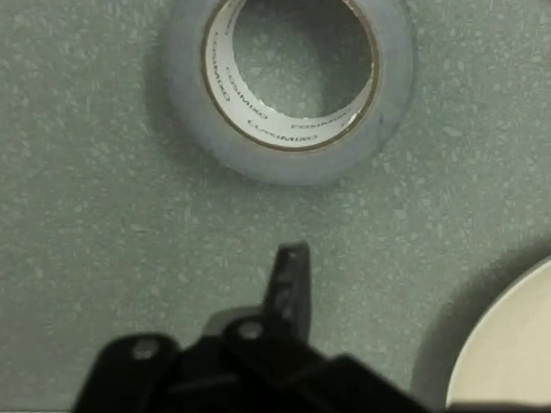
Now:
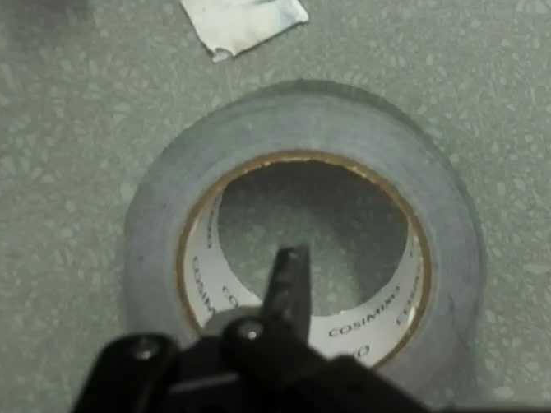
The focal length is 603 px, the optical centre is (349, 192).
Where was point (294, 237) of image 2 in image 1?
[288, 51]
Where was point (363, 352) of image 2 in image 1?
[312, 137]
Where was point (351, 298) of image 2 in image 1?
[315, 109]
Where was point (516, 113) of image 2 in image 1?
[476, 11]
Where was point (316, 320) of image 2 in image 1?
[284, 119]
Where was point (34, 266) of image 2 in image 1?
[90, 9]
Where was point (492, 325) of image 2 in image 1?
[408, 164]
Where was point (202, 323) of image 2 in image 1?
[209, 78]
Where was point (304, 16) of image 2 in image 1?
out of view
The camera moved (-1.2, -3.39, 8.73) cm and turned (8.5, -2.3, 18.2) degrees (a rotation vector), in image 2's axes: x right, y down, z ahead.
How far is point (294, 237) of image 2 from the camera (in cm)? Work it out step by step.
Same point in image 1: (288, 51)
Lens distortion: small
Corrected for the turn = (288, 51) rotated by (-8.5, 2.3, -18.2) degrees = (287, 163)
Parallax in y = 163 - 237 = -74 px
Pixels from centre = 163 - 192 = -29 px
Depth = (focal length × move down - pixels from centre × move ahead) / parallax = (603 × (-3.39) - (-29) × 8.73) / (-74) = (-2044.17 - (-253.17)) / (-74) = -1791 / (-74) = 24.2 cm
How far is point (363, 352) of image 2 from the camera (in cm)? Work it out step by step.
Same point in image 1: (312, 137)
Lens distortion: small
Corrected for the turn = (312, 137) rotated by (-8.5, 2.3, -18.2) degrees = (335, 236)
Parallax in y = 236 - 352 = -116 px
Pixels from centre = 236 - 192 = 44 px
Depth = (focal length × move down - pixels from centre × move ahead) / parallax = (603 × (-3.39) - 44 × 8.73) / (-116) = (-2044.17 - 384.12) / (-116) = -2428.29 / (-116) = 20.9 cm
